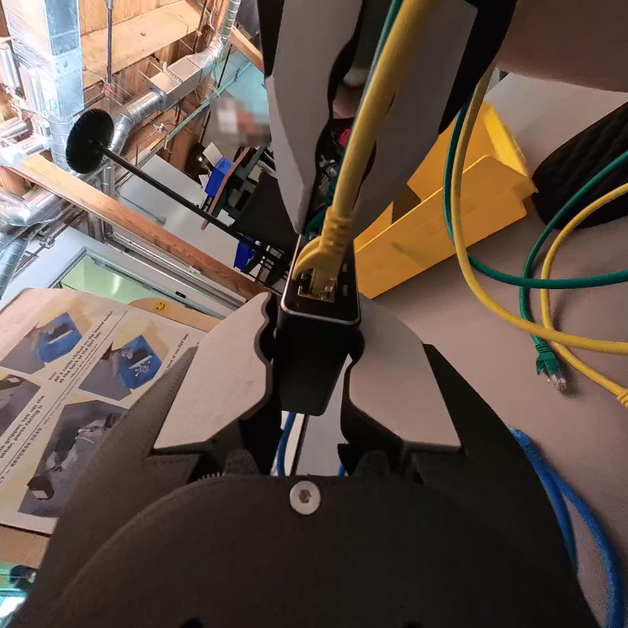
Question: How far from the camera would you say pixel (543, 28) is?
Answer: About 162 mm.

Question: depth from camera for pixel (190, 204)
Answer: About 1879 mm.

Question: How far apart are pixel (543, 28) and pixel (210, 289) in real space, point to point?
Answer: About 5068 mm.

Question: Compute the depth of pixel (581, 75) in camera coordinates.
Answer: About 183 mm.

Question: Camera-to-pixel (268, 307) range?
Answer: About 115 mm.

